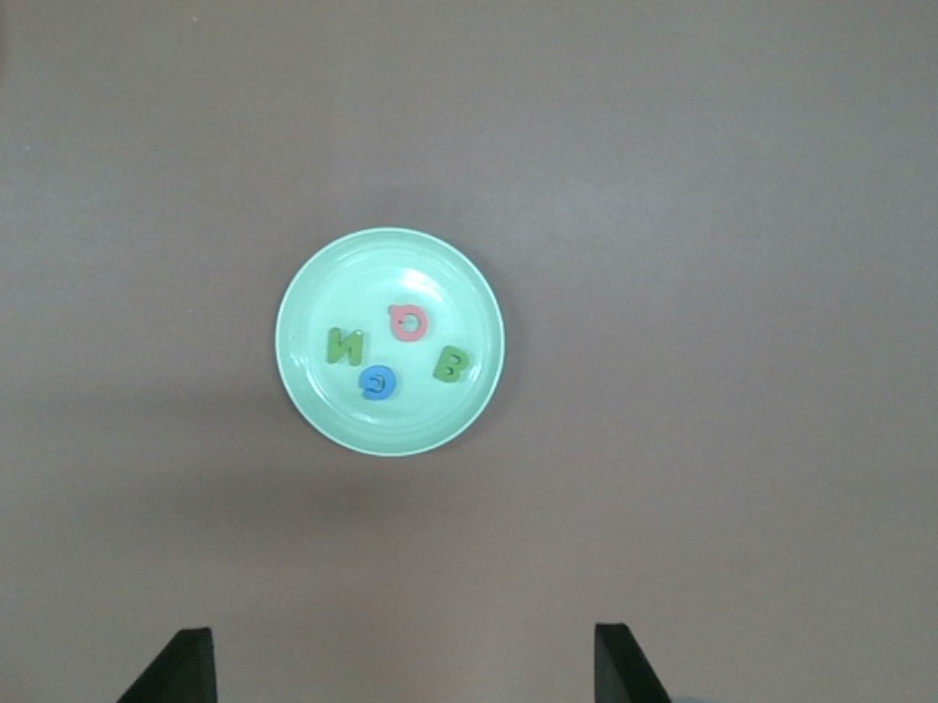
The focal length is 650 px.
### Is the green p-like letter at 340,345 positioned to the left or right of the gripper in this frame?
Left

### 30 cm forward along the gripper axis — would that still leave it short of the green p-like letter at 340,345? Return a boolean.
True

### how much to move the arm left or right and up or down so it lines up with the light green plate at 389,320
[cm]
Left by 4 cm, then up by 8 cm

